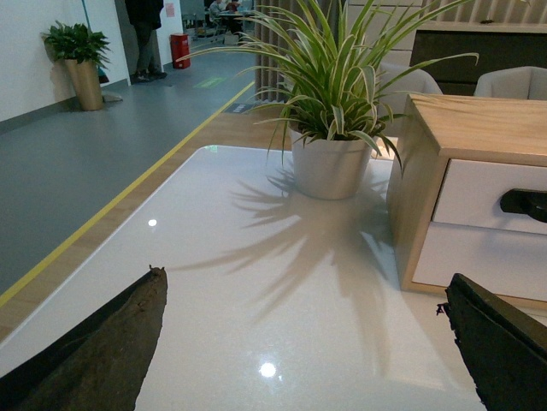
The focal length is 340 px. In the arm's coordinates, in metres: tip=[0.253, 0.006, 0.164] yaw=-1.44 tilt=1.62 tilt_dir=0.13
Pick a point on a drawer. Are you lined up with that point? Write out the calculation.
Drawer: at (479, 195)
Spot straight below the gripper: below the picture
Offset right in the picture ≈ 0.221 m
Offset up in the picture ≈ 0.256 m
Picture right, in the arm's axes = (cos(yaw), sin(yaw)) = (cos(-1.44), sin(-1.44)) = (0.130, -0.991)
Picture up, in the arm's axes = (-sin(yaw), cos(yaw)) = (0.991, 0.130)
Move = offset right × picture right + offset up × picture up = 0.221 × (0.130, -0.991) + 0.256 × (0.991, 0.130) = (0.282, -0.186) m
Goal = tip + move = (0.253, 0.006) + (0.282, -0.186) = (0.535, -0.180) m
Length of the move = √(0.282² + (-0.186)²) = 0.338 m
Lined up (within 0.02 m)? 0.338 ≥ 0.02, so no
